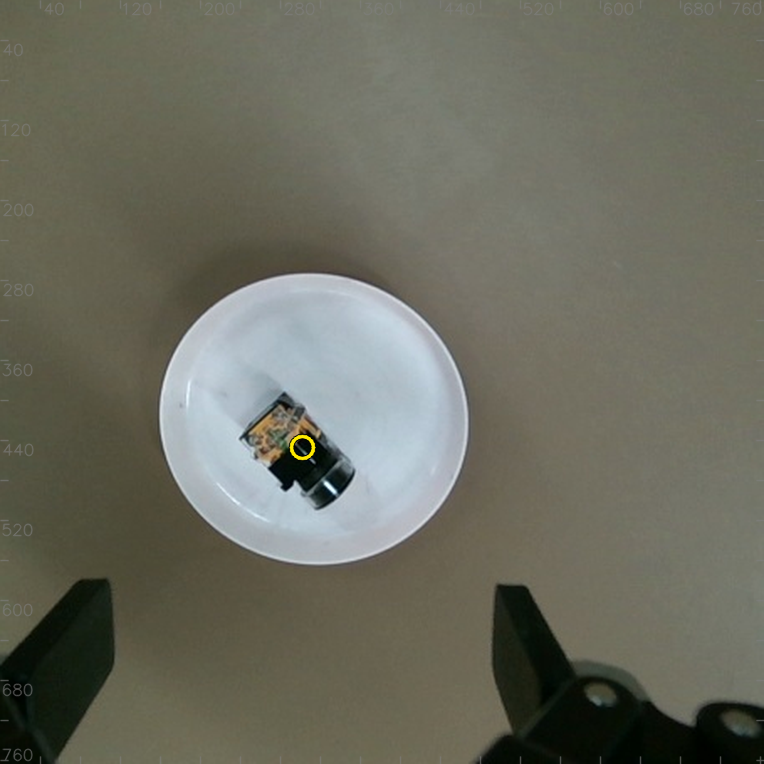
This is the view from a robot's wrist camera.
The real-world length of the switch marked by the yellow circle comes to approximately 67 millimetres.
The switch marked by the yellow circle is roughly 38 millimetres across.
